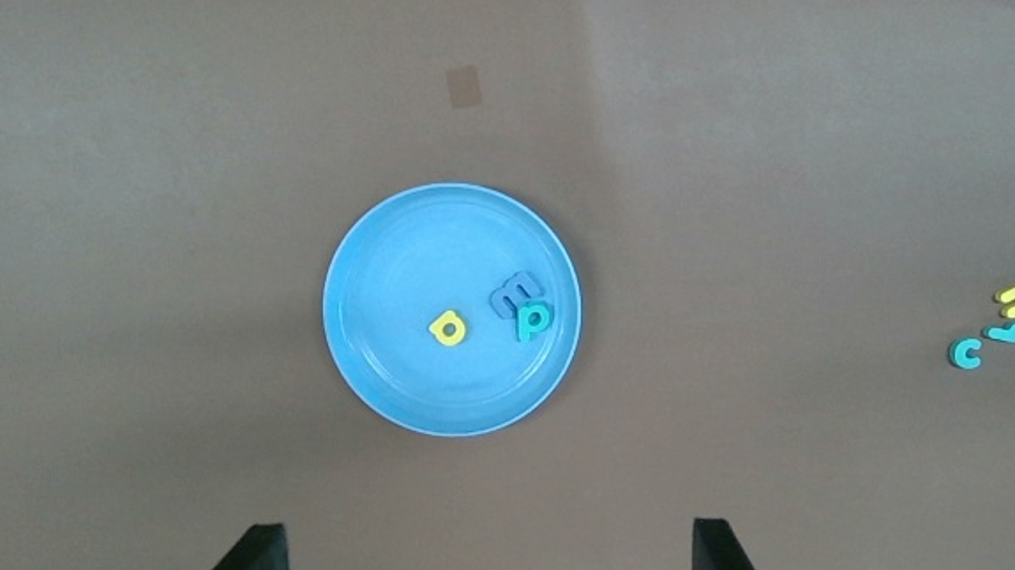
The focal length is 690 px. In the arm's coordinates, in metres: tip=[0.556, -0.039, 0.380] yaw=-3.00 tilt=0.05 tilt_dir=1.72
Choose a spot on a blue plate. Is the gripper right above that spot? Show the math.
Blue plate: at (451, 290)
Spot straight below the gripper: (524, 289)
Offset right in the picture ~ -0.059 m
Offset up in the picture ~ 0.000 m
Picture right, in the arm's axes = (cos(yaw), sin(yaw)) = (cos(-3.00), sin(-3.00)) = (-0.990, -0.141)
Picture up, in the arm's axes = (-sin(yaw), cos(yaw)) = (0.141, -0.990)
Move = offset right * picture right + offset up * picture up = -0.059 * (-0.990, -0.141) + 0.000 * (0.141, -0.990) = (0.058, 0.008) m
Target = tip + move = (0.556, -0.039) + (0.058, 0.008) = (0.614, -0.031) m
Length of the move = sqrt(0.058**2 + 0.008**2) = 0.059 m
Lined up (within 0.02 m)? 0.059 >= 0.02, so no
